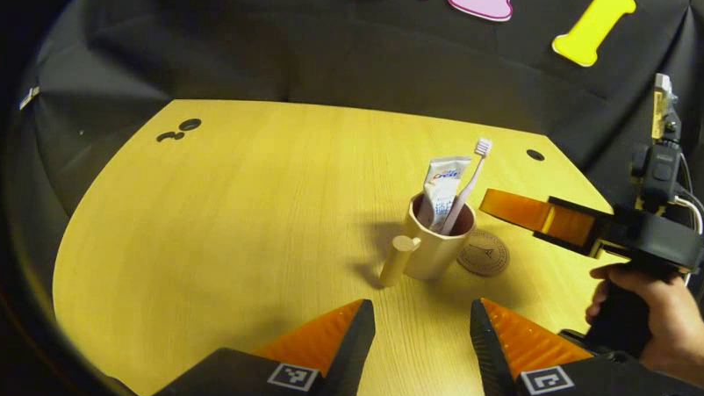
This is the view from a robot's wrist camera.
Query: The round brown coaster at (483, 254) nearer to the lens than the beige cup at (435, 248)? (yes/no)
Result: No.
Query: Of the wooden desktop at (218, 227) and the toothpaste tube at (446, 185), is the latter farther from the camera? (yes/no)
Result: No.
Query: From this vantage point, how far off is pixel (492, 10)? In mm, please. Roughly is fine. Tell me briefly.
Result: The scene depth at pixel (492, 10) is 390 millimetres.
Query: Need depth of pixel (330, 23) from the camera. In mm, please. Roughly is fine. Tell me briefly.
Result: The depth of pixel (330, 23) is 449 millimetres.
